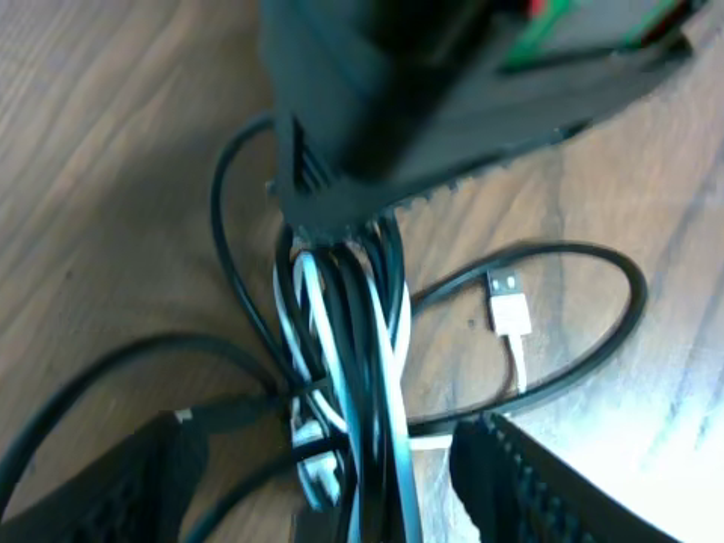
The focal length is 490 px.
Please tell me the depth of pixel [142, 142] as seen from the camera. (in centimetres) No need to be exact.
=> 24
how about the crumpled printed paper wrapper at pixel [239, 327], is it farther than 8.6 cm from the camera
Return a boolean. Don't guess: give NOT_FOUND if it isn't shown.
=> NOT_FOUND
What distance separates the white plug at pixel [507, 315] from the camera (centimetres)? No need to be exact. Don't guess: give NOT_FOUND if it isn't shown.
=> 20
